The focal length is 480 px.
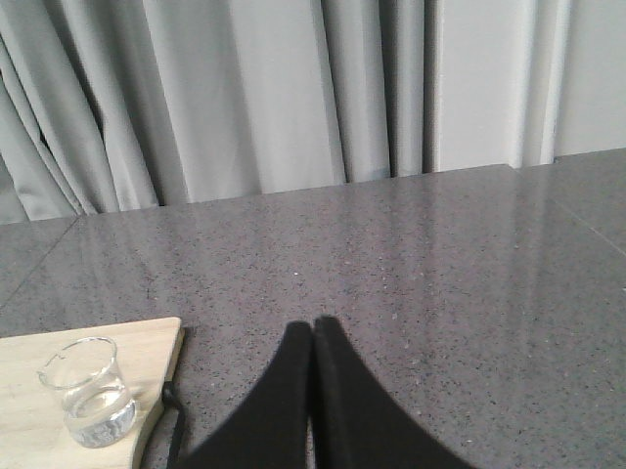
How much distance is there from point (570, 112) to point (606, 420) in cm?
54.3

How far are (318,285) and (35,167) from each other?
0.47 m

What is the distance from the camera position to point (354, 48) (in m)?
0.68

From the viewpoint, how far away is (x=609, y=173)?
69.4 cm

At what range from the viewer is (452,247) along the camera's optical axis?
558mm

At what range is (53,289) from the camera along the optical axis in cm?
56.2

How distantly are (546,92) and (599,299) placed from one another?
1.239 feet

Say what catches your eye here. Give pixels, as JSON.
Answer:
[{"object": "glass beaker", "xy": [88, 393]}]

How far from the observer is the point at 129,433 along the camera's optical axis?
1.127 ft

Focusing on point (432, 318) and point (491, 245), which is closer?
point (432, 318)

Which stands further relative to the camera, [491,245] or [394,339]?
[491,245]

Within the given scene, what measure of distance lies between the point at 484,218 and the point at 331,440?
584mm

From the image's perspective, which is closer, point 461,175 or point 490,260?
point 490,260

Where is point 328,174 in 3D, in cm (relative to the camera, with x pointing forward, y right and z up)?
(74.9, 1.8, 7.8)

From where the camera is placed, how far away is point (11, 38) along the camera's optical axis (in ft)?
2.03

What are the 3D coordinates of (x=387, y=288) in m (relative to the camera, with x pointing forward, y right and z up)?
(0.497, 0.074, -0.067)

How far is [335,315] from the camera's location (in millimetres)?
466

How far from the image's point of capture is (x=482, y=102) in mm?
724
